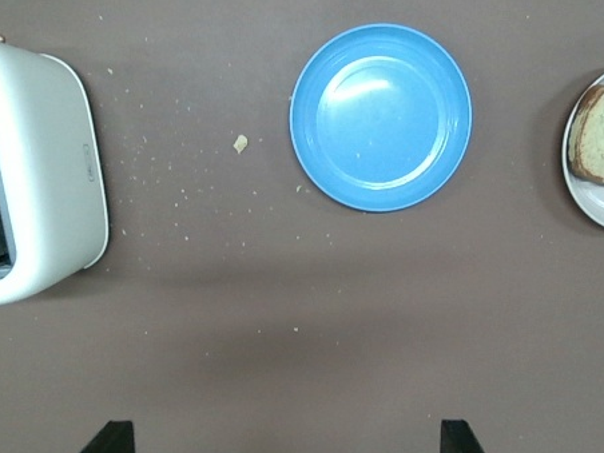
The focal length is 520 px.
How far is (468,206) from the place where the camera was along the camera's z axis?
601 millimetres

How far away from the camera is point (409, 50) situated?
558mm

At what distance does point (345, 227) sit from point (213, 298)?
0.18 m

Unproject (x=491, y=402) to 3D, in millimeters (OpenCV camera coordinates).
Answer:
(240, 224, 642)

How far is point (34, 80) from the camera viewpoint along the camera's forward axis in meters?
0.45

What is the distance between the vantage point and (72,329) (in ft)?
2.01

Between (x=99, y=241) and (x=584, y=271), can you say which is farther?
(x=584, y=271)

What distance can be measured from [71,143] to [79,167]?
0.97 inches

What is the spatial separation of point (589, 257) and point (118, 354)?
0.58 m

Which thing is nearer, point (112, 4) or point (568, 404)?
point (112, 4)

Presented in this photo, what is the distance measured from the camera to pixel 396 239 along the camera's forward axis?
0.60m

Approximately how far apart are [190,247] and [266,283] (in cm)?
9.7

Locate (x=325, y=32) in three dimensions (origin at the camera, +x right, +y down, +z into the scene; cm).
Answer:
(2.6, -21.1, 56.6)

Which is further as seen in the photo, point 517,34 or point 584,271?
point 584,271

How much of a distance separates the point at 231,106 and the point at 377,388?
0.38 metres

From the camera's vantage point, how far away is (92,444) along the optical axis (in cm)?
13.5

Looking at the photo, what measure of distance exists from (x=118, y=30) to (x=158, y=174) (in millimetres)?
157

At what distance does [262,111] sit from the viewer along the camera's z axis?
22.76 inches

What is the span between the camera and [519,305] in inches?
24.48

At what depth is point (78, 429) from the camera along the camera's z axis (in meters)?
0.63

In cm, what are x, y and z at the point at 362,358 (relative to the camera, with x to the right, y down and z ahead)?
(7.5, 16.2, 62.8)
